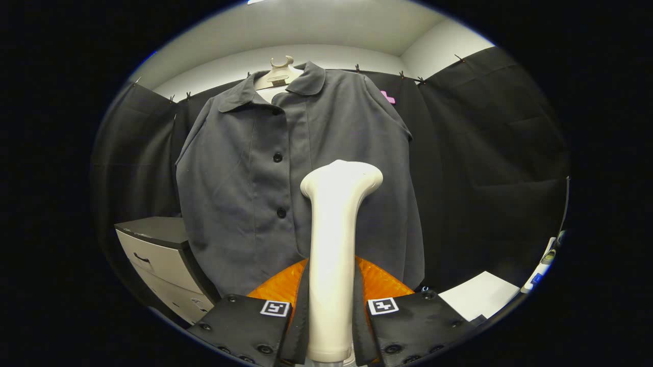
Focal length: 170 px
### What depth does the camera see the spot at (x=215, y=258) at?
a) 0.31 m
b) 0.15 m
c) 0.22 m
c

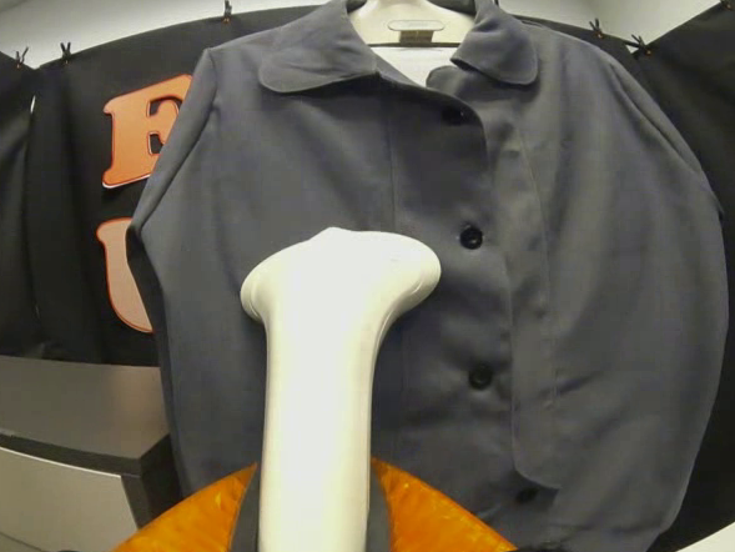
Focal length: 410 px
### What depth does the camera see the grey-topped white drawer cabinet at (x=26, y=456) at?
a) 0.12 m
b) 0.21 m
b

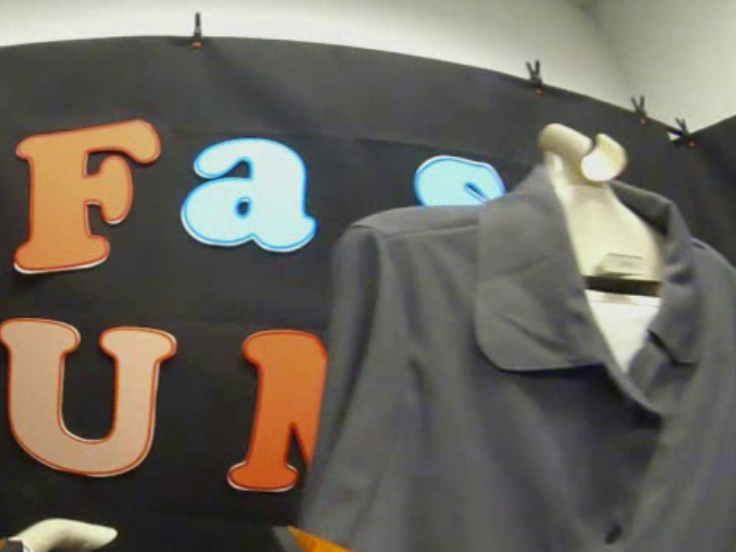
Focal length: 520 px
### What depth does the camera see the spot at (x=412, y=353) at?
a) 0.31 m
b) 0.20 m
a

